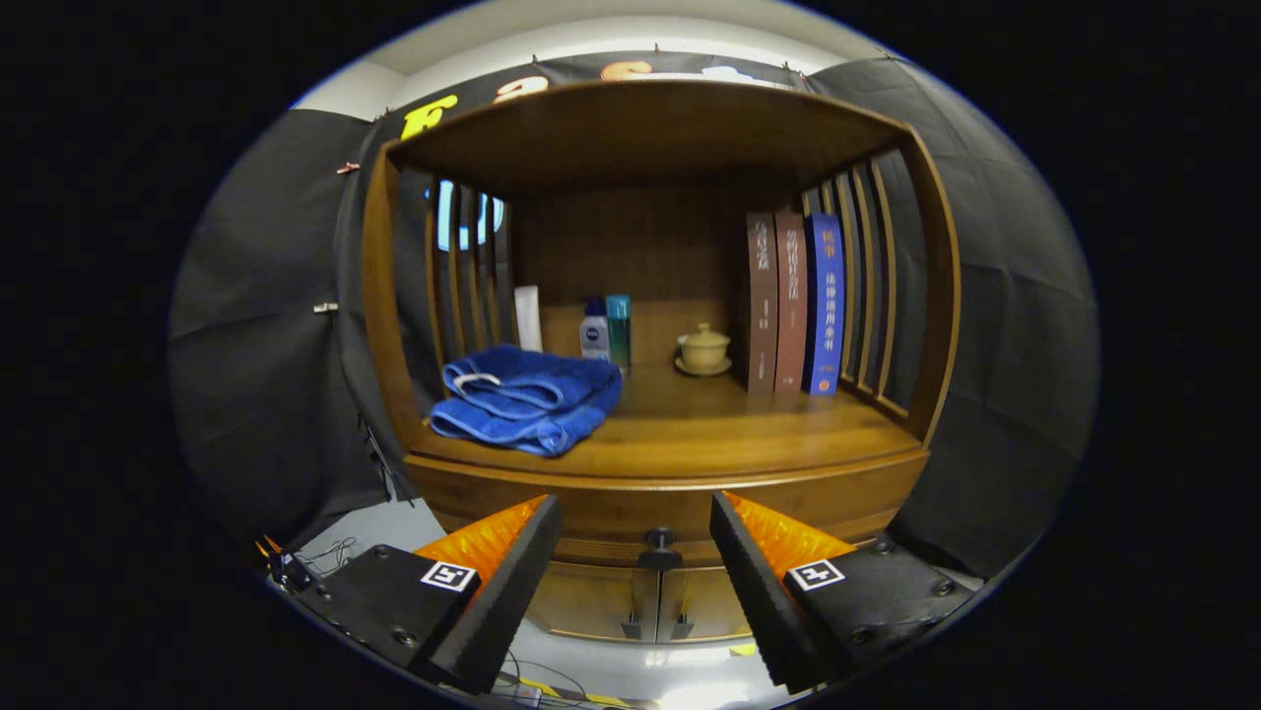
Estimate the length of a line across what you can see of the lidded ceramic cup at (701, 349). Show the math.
Actual span ≈ 7.6 cm
Endpoints: (677, 349), (727, 349)
Span in the image = 727 − 677 = 50 px
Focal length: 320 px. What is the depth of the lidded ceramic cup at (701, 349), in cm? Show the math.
Depth = focal length × actual span / span in the image = 320 × 7.6 / 50 = 48.6 cm
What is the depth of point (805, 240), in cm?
33.9
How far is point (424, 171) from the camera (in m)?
0.25
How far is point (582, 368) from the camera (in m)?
0.36
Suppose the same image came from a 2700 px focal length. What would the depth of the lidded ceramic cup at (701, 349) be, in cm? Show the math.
Depth = focal length × actual span / span in the image = 2700 × 7.6 / 50 = 410.4 cm
